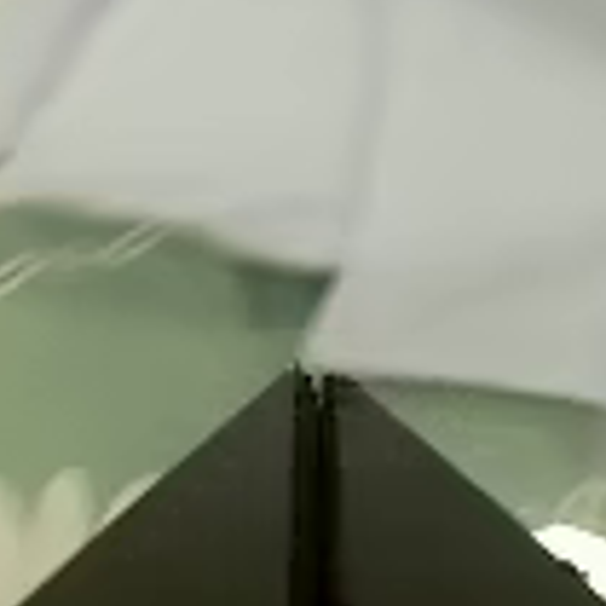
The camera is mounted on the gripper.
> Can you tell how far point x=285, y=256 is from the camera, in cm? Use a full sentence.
The distance between the lens and point x=285, y=256 is 37.8 centimetres.
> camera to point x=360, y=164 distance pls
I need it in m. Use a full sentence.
Looking through the camera, point x=360, y=164 is about 0.379 metres away.
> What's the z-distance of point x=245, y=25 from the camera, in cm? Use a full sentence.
Measured from the camera, point x=245, y=25 is 35.8 centimetres away.
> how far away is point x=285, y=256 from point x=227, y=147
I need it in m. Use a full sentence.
A string stretched from point x=227, y=147 to point x=285, y=256 would measure 0.035 metres.
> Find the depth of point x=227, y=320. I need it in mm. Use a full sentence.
The estimated depth of point x=227, y=320 from the camera is 377 millimetres.
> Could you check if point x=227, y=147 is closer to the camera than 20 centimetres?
no
